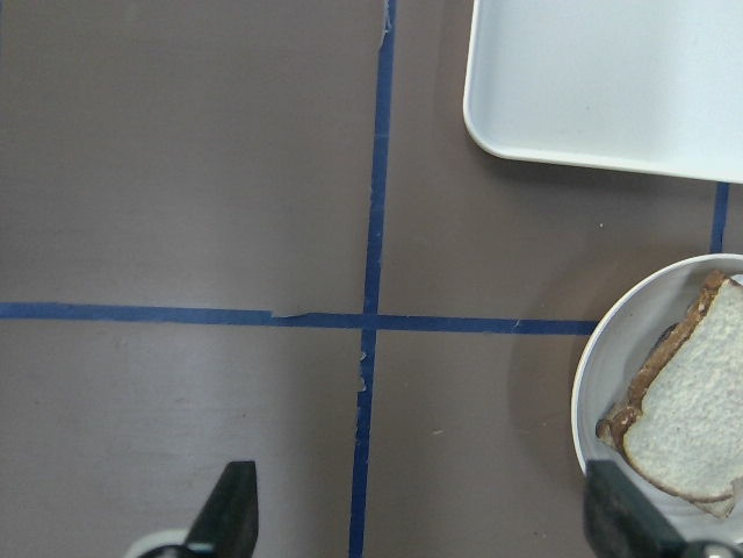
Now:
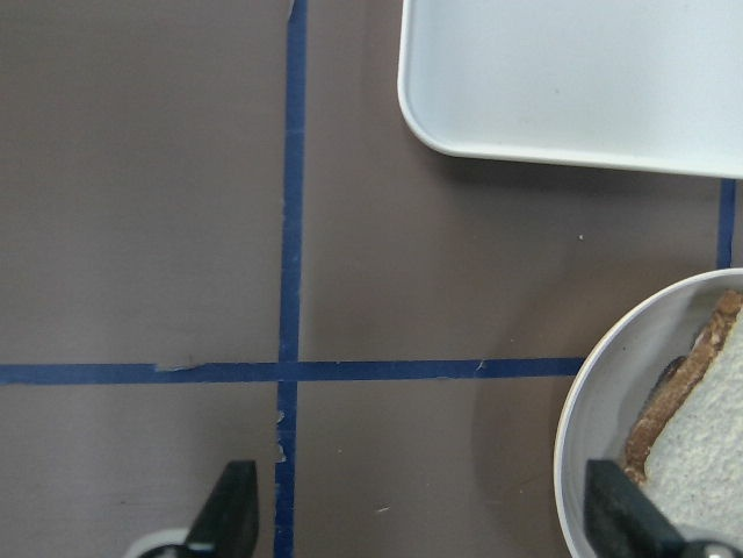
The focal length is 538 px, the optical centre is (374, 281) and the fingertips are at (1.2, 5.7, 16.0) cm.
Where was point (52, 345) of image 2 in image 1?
[196, 294]
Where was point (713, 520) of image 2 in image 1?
[693, 449]
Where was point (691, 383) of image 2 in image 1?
[681, 340]
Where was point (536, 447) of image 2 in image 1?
[558, 390]
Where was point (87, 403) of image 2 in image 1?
[221, 339]
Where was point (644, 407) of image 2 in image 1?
[645, 361]
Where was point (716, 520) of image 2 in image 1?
[696, 449]
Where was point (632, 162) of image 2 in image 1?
[645, 166]
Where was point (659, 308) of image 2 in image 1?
[661, 283]
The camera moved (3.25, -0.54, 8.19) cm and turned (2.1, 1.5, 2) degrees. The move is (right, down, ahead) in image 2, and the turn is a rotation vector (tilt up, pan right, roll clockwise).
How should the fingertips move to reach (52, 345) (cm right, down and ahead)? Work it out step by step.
In image 1: (196, 294)
Lens distortion: small
Corrected for the turn = (196, 294) rotated by (-2.1, -1.5, -2) degrees = (181, 320)
Parallax in x = 181 - 52 = 129 px
Pixels from centre = 181 - 374 = -193 px
Depth = (focal length * move right - pixels from centre * move ahead) / parallax = (538 * 3.25 - (-193) * 8.19) / 129 = (1748.5 - (-1580.67)) / 129 = 3329.17 / 129 = 25.8 cm
Right of the camera = (x - centre x) * depth / focal length = (52 - 374) * 25.8 / 538 = -15.4 cm
Down from the camera = (y - centre y) * depth / focal length = (345 - 281) * 25.8 / 538 = 3.1 cm
Offset = (right, down, depth) - fingertips = (-15.4, 3.1, 25.8) - (1.2, 5.7, 16.0) = (-16.6, -2.6, 9.8) cm
Between the fingers? no
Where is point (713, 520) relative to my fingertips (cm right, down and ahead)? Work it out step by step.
In image 1: (693, 449)
Lens distortion: small
Corrected for the turn = (693, 449) rotated by (-2.1, -1.5, -2) degrees = (684, 457)
Parallax in y = 457 - 520 = -63 px
Pixels from centre = 457 - 281 = 176 px
Depth = (focal length * move down - pixels from centre * move ahead) / parallax = (538 * (-0.54) - 176 * 8.19) / (-63) = (-290.52 - 1441.44) / (-63) = -1731.96 / (-63) = 27.5 cm
Right of the camera = (x - centre x) * depth / focal length = (713 - 374) * 27.5 / 538 = 17.3 cm
Down from the camera = (y - centre y) * depth / focal length = (520 - 281) * 27.5 / 538 = 12.2 cm
Offset = (right, down, depth) - fingertips = (17.3, 12.2, 27.5) - (1.2, 5.7, 16.0) = (16.1, 6.5, 11.5) cm
Between the fingers? no
